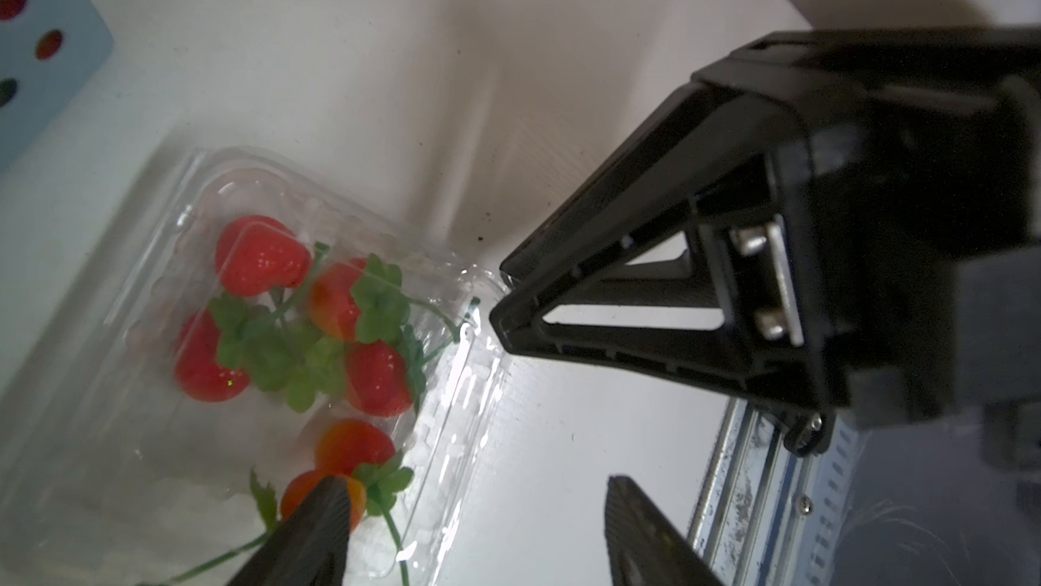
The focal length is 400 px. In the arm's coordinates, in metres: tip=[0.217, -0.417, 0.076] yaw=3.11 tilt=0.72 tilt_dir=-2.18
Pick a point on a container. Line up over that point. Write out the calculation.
Container: pixel (119, 498)
Going straight down, the gripper lands at: (411, 432)
Error right in the image ≈ -0.085 m
Error up in the image ≈ -0.008 m
Image right, in the arm's axes = (cos(yaw), sin(yaw)) = (cos(3.11), sin(3.11)) = (-1.000, 0.032)
Image up, in the arm's axes = (-sin(yaw), cos(yaw)) = (-0.032, -1.000)
Move = error right × image right + error up × image up = -0.085 × (-1.000, 0.032) + (-0.008) × (-0.032, -1.000) = (0.085, 0.005) m
Target = tip + move = (0.217, -0.417) + (0.085, 0.005) = (0.302, -0.412) m
Distance to move = √(0.085² + 0.005²) = 0.085 m
Lined up before moving (within 0.02 m)? 0.085 ≥ 0.02, so no
